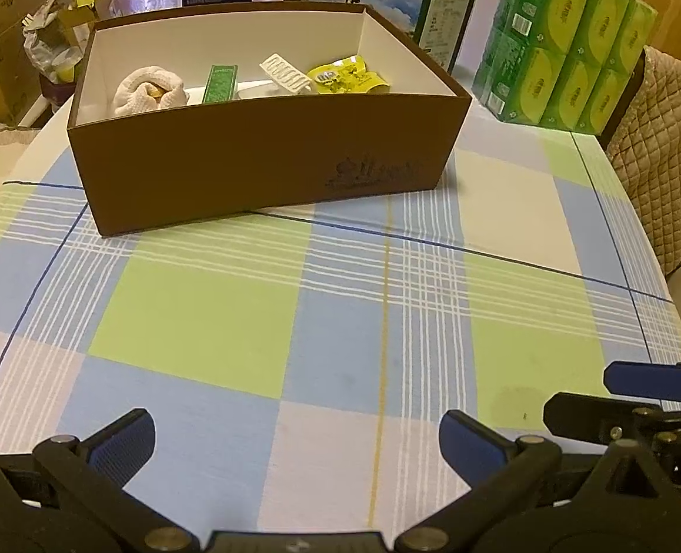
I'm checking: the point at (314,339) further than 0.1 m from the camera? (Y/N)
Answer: Y
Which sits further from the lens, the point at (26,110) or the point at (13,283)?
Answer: the point at (26,110)
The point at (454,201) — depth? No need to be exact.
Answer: 0.43 m
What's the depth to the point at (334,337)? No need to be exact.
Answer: 0.32 m
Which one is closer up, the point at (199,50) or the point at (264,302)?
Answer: the point at (264,302)
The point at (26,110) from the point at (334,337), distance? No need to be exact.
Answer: 1.27 m
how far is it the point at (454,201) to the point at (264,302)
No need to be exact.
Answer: 0.22 m
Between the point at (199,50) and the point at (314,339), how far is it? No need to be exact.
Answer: 0.39 m
